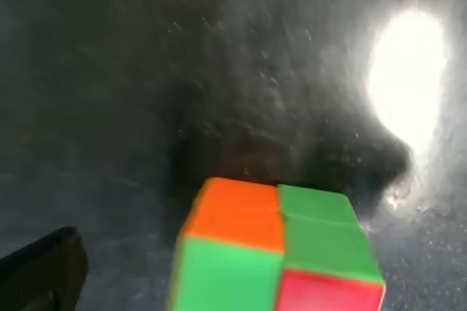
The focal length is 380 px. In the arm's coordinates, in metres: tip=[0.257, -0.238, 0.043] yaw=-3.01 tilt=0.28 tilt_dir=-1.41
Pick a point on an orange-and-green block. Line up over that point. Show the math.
Orange-and-green block: pixel (276, 263)
Where the gripper would land: (266, 238)
Gap right in the image ≈ 0.003 m
Gap up in the image ≈ -0.002 m
Image right, in the arm's axes = (cos(yaw), sin(yaw)) = (cos(-3.01), sin(-3.01)) = (-0.991, -0.131)
Image up, in the arm's axes = (-sin(yaw), cos(yaw)) = (0.131, -0.991)
Move = gap right × image right + gap up × image up = 0.003 × (-0.991, -0.131) + (-0.002) × (0.131, -0.991) = (-0.003, 0.002) m
Target = tip + move = (0.257, -0.238) + (-0.003, 0.002) = (0.254, -0.236) m
Distance to move = √((-0.003)² + 0.002²) = 0.004 m
Lined up before moving (within 0.02 m)? 0.004 < 0.02, so yes
